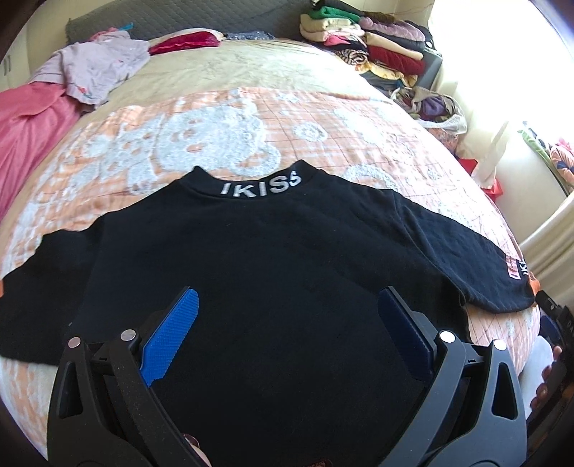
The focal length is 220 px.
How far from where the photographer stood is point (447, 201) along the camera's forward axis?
310mm

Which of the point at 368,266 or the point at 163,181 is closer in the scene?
the point at 368,266

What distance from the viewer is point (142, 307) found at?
0.493ft

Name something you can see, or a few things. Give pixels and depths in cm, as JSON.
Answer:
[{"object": "orange-and-white quilt", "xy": [229, 129], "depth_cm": 33.4}, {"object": "small black sweater", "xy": [272, 259], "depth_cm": 19.7}]

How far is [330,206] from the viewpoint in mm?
244

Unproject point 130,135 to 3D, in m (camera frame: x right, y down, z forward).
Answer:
(-0.288, -0.172, 0.305)

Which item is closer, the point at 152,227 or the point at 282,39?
the point at 152,227

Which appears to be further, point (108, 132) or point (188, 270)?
point (108, 132)

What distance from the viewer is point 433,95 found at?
1038 millimetres

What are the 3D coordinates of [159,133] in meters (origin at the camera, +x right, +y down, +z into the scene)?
(-0.222, -0.166, 0.312)

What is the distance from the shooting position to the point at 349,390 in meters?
0.138

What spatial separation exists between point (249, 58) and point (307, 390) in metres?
0.987

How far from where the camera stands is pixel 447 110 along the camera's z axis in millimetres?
995

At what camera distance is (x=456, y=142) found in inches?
41.77

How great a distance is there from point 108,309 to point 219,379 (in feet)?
0.380

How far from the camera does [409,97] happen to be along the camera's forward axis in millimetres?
1118

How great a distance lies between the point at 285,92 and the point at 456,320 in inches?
22.13

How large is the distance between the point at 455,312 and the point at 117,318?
32.7 cm
